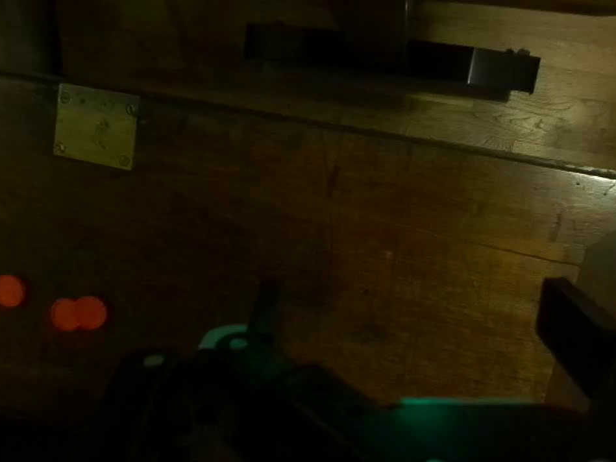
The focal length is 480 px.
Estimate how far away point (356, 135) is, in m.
0.391
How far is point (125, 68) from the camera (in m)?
1.200
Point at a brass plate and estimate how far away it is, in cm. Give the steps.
Pixel: (96, 126)
Opposite edges: (89, 162), (102, 89)
Span in pixels = √((102 - 89)² + (162 - 89)²) = 74 px
Physical span ≈ 6.6 cm
Depth = focal length · physical span / span in pixels = 480 · 6.6 / 74 = 42.8 cm
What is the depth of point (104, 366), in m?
0.467
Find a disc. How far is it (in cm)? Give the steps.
Pixel: (8, 291)
Opposite edges: (9, 275), (9, 307)
Span in pixels = 307 - 275 = 32 px
Physical span ≈ 3.2 cm
Depth = focal length · physical span / span in pixels = 480 · 3.2 / 32 = 48.0 cm
